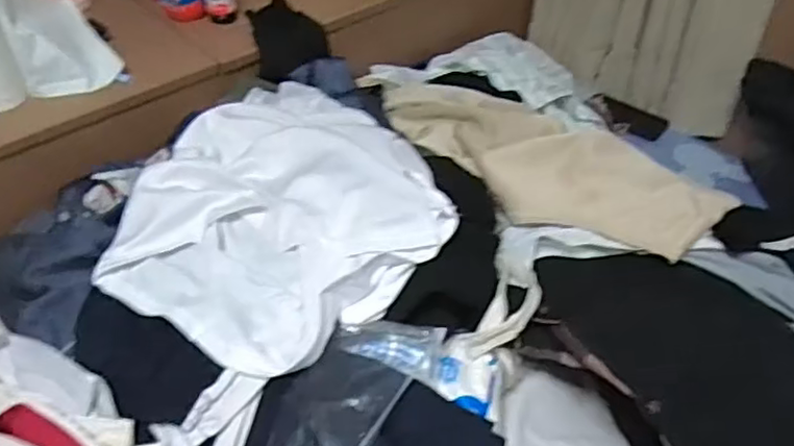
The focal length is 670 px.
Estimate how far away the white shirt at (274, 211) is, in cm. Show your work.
Opposite edges: (145, 167), (379, 314)
True size ~ 30.5 cm
Size in the image = sqrt((379 - 145)**2 + (314 - 167)**2) = 276 px
Distance from the camera = focal length * true size / size in the image = 670 * 30.5 / 276 = 74.0 cm
